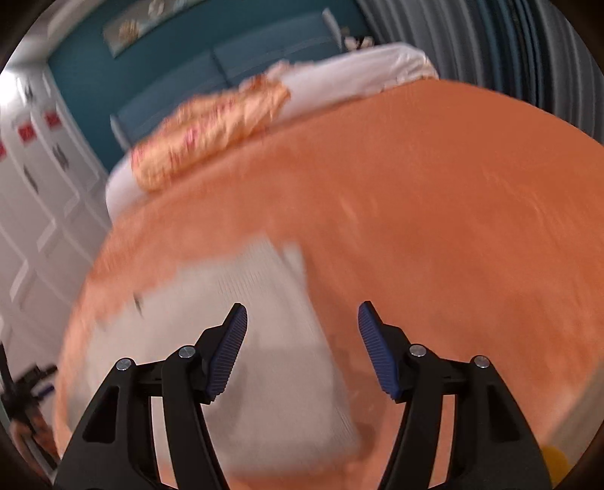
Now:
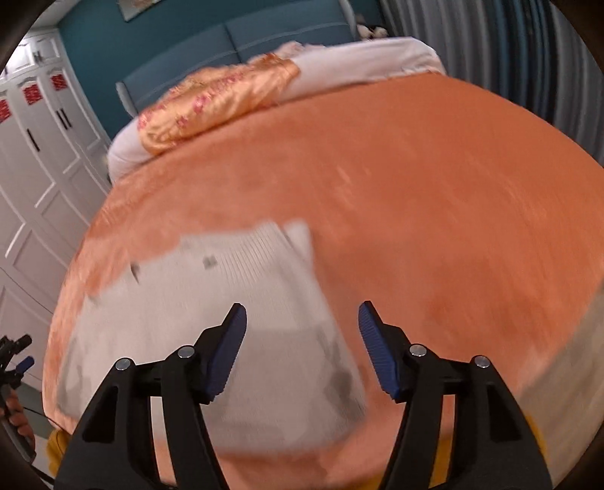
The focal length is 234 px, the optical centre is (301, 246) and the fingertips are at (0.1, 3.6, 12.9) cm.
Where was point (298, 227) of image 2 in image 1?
[298, 268]
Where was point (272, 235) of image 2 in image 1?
[270, 277]
